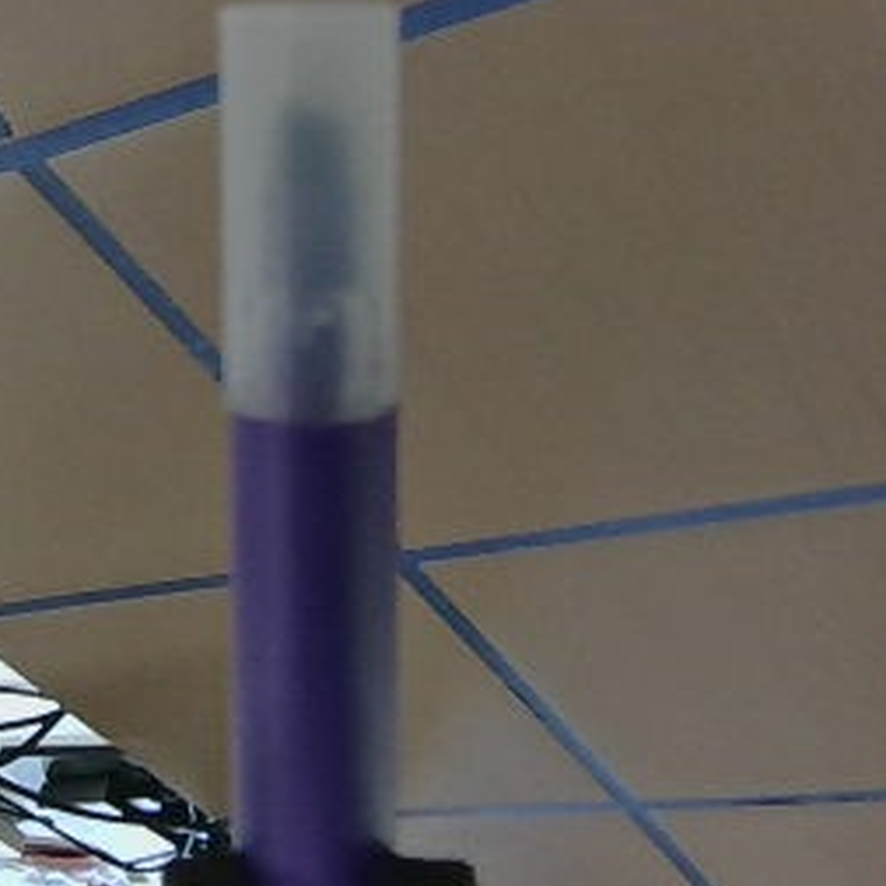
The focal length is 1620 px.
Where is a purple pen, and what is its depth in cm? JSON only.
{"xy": [313, 92], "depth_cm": 13.9}
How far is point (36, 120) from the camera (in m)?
0.462
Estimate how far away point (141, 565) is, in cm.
67.2
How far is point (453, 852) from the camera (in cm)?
87.2
